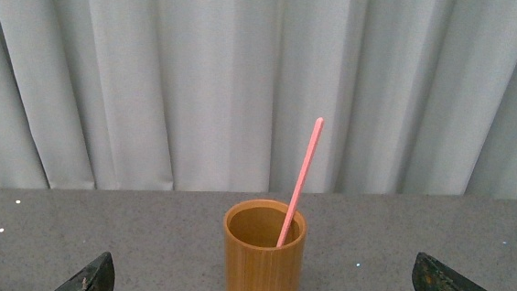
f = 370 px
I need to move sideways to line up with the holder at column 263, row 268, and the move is 2.7cm right.
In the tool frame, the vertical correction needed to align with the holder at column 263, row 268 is 17.5cm down.
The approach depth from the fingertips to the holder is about 18.1cm.
